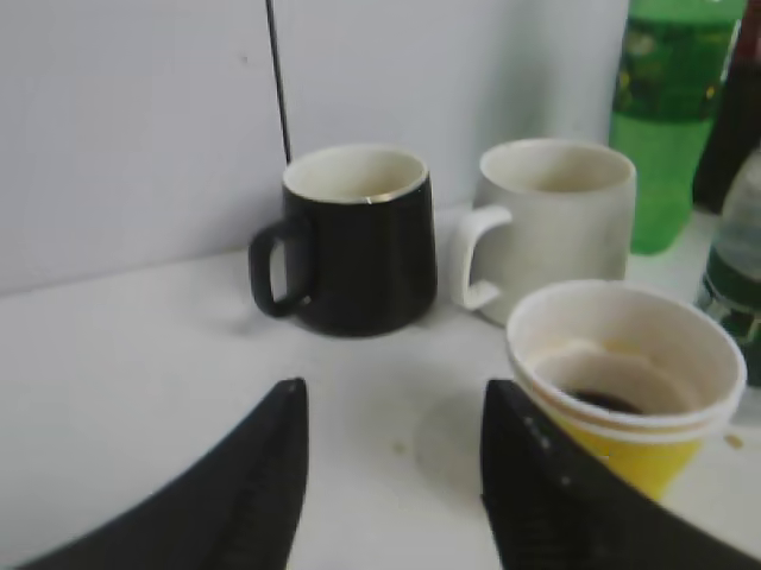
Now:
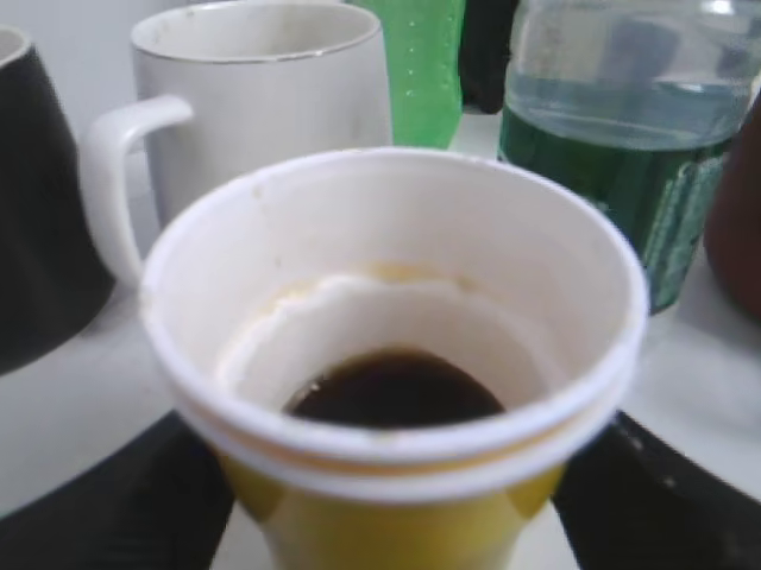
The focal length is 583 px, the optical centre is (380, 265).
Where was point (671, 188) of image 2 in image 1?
out of view
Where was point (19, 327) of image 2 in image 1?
[393, 317]
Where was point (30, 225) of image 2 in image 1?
[412, 264]
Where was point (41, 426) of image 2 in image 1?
[402, 372]
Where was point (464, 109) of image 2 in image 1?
[694, 208]
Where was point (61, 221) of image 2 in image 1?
[423, 264]
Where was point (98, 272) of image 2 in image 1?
[431, 294]
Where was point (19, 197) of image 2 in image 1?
[411, 250]
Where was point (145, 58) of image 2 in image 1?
[490, 185]
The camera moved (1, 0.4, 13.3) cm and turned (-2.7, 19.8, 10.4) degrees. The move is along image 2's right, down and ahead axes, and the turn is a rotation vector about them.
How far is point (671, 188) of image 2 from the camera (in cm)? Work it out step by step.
In image 1: out of view, so can't triangulate
Depth ~ 14.0 cm
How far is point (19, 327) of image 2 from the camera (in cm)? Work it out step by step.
In image 1: (393, 317)
Lens distortion: small
Corrected for the turn = (393, 317) rotated by (2.7, -19.8, -10.4) degrees = (193, 307)
Parallax in x = 193 - 19 = 174 px
Pixels from centre = 193 - 380 = -187 px
Depth = (focal length * move right - pixels from centre * move ahead) / parallax = (583 * 1 - (-187) * 13.3) / 174 = (583 - (-2487.1)) / 174 = 3070.1 / 174 = 17.6 cm
